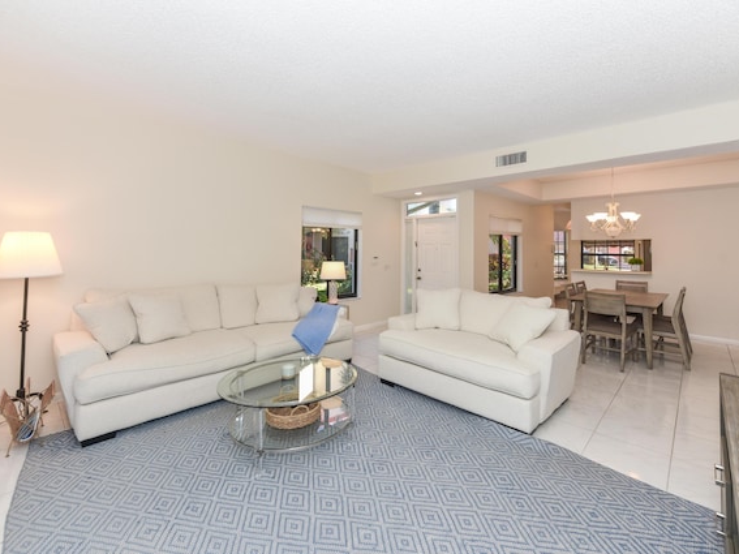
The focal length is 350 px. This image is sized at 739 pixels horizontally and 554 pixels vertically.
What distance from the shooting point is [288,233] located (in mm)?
4835

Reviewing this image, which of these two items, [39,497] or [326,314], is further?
[326,314]

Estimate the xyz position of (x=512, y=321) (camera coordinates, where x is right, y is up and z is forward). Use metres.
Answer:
(1.29, -0.40, 3.06)

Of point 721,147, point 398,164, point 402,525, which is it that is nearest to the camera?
point 402,525

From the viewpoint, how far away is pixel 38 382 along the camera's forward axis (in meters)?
3.18

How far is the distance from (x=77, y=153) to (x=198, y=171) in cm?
103

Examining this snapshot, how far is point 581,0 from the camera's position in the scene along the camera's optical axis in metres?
1.75

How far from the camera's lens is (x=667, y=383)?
3.41 m

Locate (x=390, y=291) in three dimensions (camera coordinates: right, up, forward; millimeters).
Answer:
(395, -261, 6309)

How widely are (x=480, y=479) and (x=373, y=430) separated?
0.84 m

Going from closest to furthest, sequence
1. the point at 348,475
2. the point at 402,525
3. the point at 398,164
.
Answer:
the point at 402,525, the point at 348,475, the point at 398,164

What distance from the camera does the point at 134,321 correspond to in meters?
3.10

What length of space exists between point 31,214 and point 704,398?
6143 mm

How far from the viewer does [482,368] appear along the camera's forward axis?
271cm

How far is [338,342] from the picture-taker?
3.98 meters

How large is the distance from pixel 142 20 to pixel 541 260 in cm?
774

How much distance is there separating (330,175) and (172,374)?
3511 millimetres

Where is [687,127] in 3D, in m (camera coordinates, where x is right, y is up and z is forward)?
(2.83, 1.33, 2.98)

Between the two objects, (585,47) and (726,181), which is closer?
(585,47)

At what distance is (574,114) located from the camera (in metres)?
3.13

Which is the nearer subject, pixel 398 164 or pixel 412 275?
pixel 398 164

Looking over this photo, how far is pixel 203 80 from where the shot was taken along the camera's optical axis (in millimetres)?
2717

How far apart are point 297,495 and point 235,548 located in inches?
15.3
